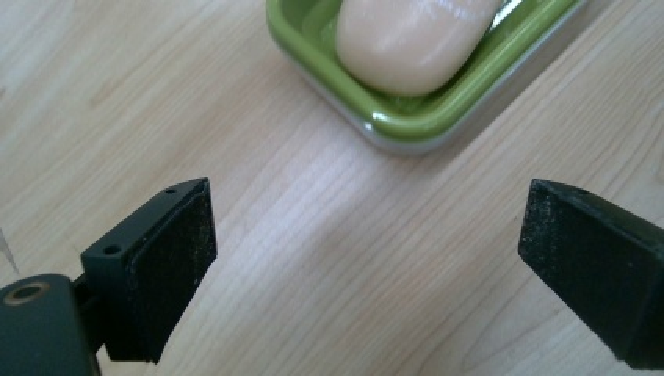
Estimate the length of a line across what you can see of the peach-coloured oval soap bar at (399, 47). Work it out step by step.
Real size ≈ 5.1 cm
Opposite edges: (337, 47), (473, 47)
Size in the image = 473 − 337 = 136 px
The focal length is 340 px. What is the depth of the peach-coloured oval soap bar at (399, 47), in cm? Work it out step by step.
Distance = focal length × real size ÷ size in the image = 340 × 5.1 ÷ 136 = 12.7 cm
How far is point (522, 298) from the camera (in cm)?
13.7
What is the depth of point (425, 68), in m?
0.125
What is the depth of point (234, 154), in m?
0.170
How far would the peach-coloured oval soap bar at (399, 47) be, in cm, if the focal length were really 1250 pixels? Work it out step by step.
Distance = focal length × real size ÷ size in the image = 1250 × 5.1 ÷ 136 = 46.9 cm
